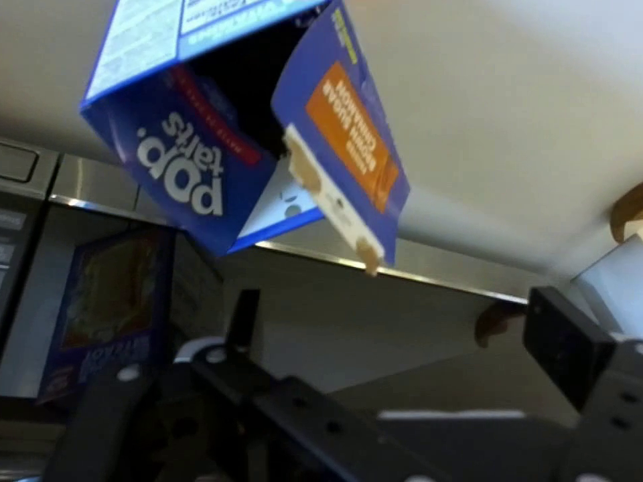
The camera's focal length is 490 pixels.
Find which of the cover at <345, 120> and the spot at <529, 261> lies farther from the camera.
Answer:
spot at <529, 261>
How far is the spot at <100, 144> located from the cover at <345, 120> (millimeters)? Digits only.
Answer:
220
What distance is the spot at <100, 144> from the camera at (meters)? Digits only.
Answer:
0.323
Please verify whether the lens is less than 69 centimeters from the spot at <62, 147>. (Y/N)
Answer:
Y
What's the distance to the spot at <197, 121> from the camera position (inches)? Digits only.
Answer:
8.5
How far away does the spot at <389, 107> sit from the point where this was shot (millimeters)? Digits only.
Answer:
339
